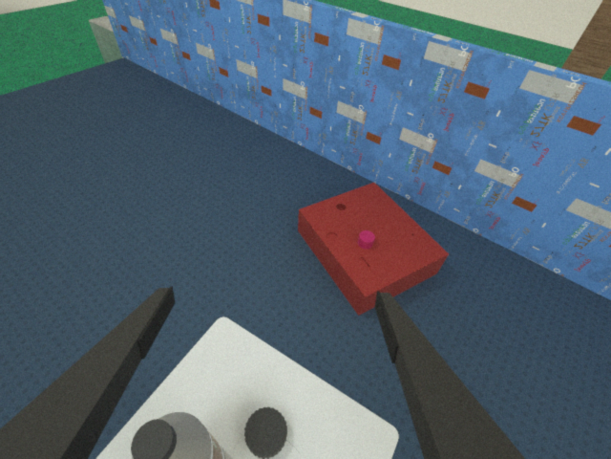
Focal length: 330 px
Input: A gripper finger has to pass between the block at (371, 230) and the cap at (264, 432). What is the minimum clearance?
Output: 188 millimetres
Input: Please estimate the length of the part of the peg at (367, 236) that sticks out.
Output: 18 millimetres
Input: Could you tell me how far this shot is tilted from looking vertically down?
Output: 42 degrees
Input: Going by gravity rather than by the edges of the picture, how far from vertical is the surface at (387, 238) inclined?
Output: 90 degrees
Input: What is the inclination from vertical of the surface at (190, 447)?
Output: 28 degrees
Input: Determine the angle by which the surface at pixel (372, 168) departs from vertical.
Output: 0 degrees
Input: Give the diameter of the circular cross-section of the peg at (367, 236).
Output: 26 millimetres
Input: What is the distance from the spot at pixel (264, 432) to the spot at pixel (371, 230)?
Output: 344 millimetres
